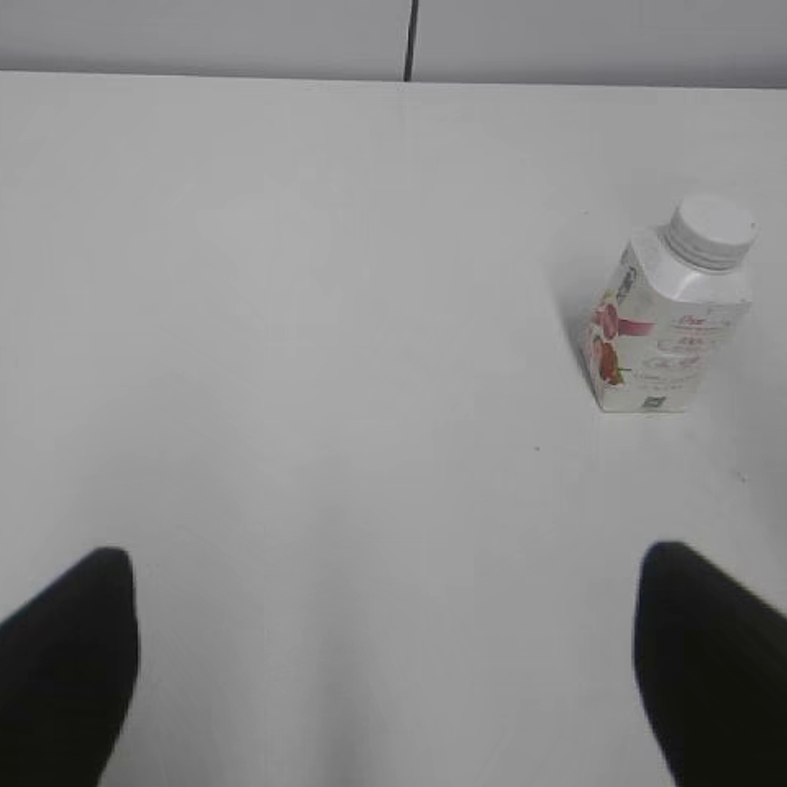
Where is the bottle located with respect to the camera? Answer as x, y, z in millimeters, with axes x forward, y left, z up.
(378, -143, 32)

